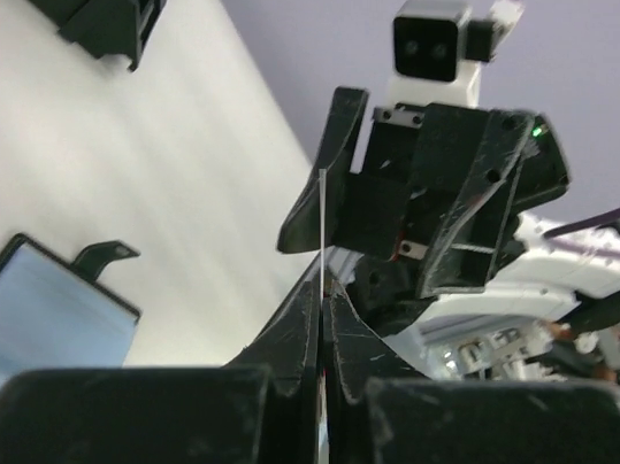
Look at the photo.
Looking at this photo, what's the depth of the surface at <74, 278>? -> 12.5in
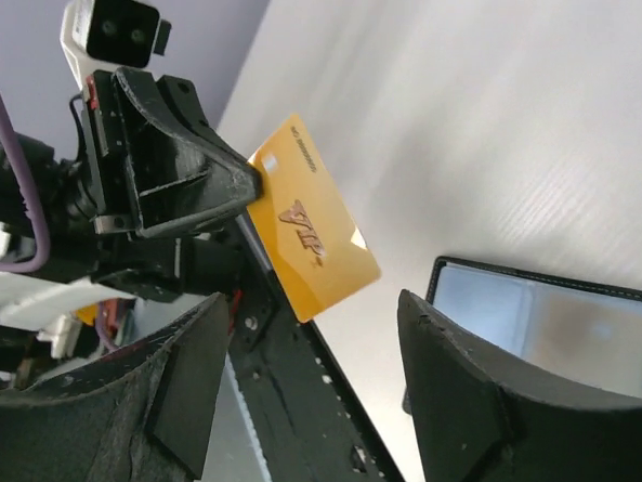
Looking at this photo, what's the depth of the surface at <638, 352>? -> 6.9in
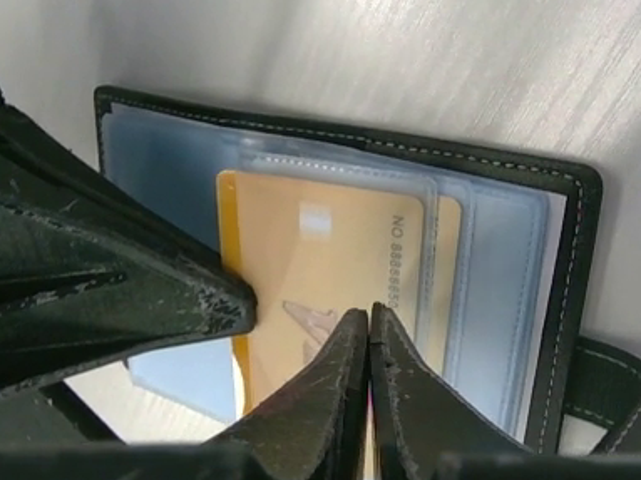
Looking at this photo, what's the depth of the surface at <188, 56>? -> 7.6in
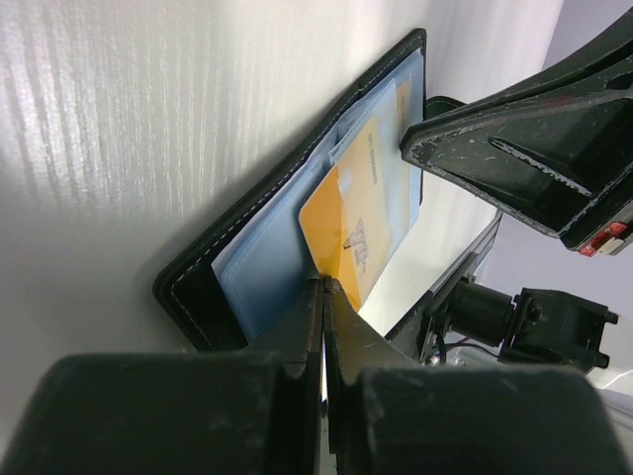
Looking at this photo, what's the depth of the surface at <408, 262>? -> 11.2in
